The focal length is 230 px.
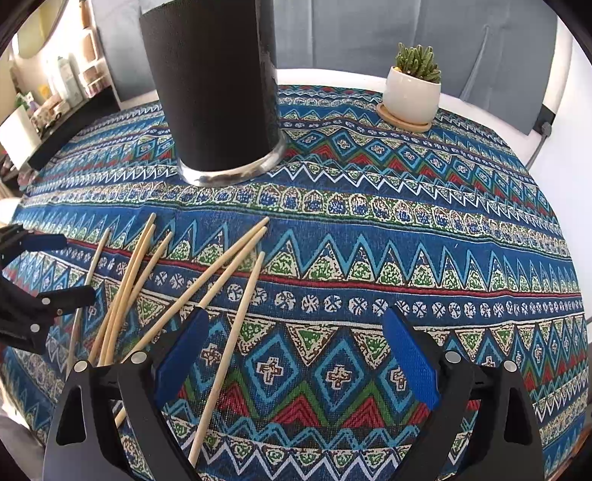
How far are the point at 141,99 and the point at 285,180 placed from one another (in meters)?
0.62

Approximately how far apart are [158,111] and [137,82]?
28.4cm

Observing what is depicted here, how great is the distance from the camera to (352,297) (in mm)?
133

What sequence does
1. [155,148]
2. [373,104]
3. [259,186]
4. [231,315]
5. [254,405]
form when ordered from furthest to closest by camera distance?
[373,104] > [155,148] > [259,186] > [231,315] > [254,405]

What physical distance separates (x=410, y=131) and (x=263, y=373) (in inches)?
12.07

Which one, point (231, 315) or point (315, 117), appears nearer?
point (231, 315)

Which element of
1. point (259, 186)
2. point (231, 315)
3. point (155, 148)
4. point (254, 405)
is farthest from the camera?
point (155, 148)

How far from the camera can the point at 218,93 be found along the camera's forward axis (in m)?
0.13

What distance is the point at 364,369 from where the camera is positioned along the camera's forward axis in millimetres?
110

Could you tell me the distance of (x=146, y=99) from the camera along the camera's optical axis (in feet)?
1.53

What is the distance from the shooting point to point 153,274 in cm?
14.4

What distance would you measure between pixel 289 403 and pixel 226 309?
0.07m

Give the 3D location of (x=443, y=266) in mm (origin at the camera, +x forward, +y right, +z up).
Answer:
(145, 107, -18)

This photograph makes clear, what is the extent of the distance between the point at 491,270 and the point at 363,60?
1.462ft

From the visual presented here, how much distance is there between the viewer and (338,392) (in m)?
0.10

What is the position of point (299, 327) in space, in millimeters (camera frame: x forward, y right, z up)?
(126, 2, -49)

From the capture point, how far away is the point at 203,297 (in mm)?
135

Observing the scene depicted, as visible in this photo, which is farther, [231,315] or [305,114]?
[305,114]

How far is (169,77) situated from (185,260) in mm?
135

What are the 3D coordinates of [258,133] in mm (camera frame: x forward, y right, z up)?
(177, -31, 88)

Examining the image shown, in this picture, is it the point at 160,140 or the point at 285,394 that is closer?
the point at 285,394

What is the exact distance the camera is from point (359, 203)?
0.18m

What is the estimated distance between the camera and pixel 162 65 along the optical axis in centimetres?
10.8
